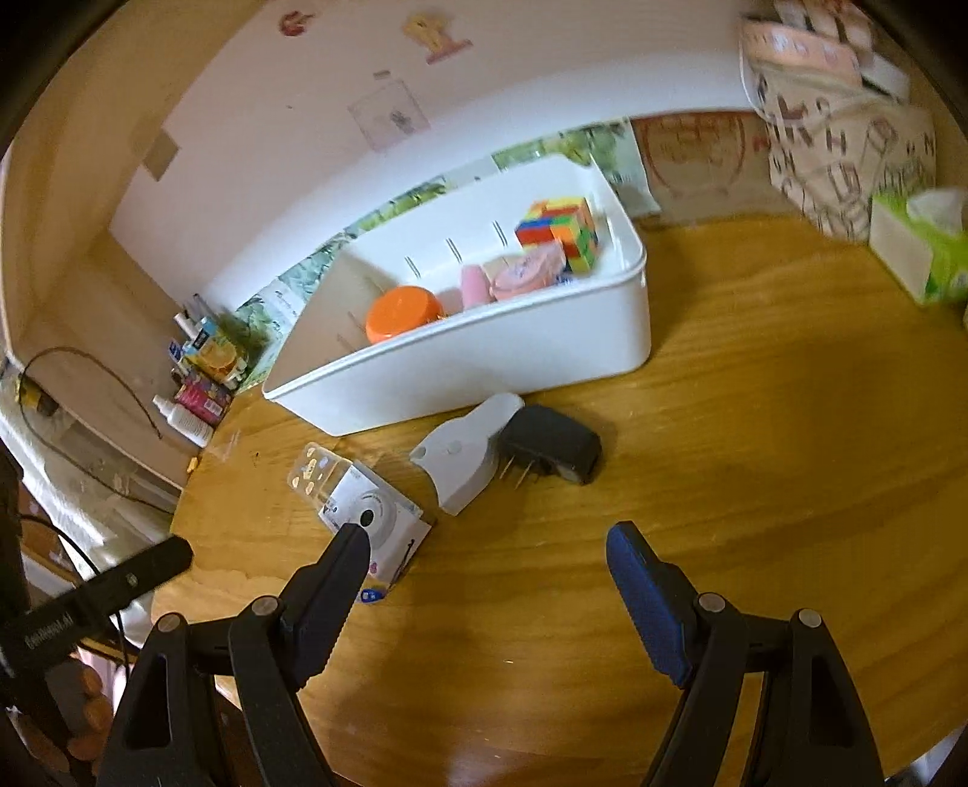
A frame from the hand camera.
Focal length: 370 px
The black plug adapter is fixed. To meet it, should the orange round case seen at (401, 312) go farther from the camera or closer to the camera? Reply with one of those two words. closer
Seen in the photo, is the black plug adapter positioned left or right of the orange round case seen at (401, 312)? right
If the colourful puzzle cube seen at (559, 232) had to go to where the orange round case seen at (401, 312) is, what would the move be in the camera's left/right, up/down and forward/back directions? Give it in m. 0.140 meters to the left / 0.058 meters down / 0.047 meters forward
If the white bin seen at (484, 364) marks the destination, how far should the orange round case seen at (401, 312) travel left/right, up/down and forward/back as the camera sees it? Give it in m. 0.078 meters to the right / 0.067 meters down / 0.093 meters back
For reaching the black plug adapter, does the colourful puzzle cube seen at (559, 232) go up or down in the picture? down
